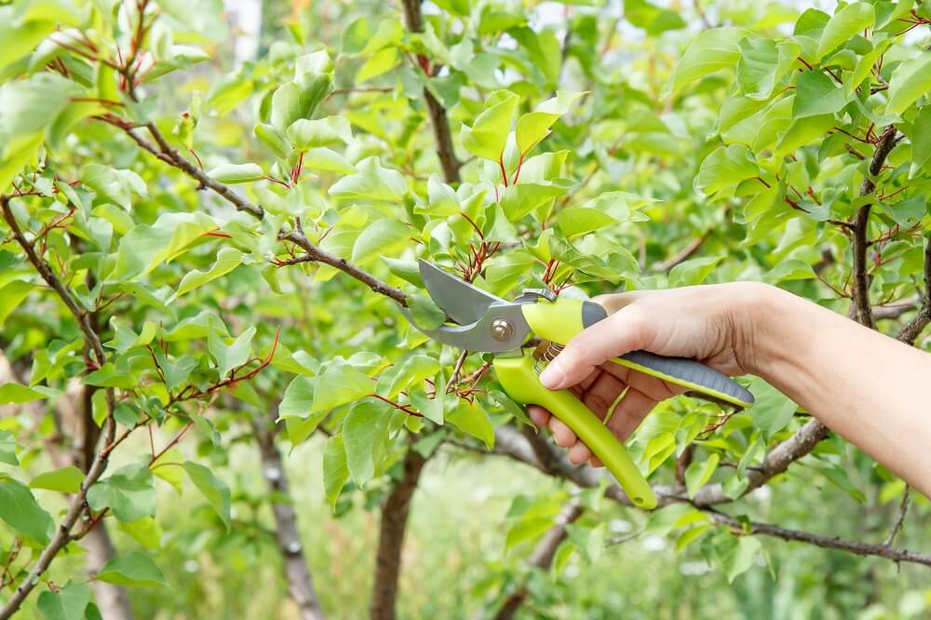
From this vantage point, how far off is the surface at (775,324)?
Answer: 76.6cm
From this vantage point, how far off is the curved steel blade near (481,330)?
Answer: 74.7cm
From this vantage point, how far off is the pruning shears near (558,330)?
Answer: 75.1cm
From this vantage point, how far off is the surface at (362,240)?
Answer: 72.9cm
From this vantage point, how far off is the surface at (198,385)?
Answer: 81.1cm
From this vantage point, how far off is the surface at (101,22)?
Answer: 59.4cm
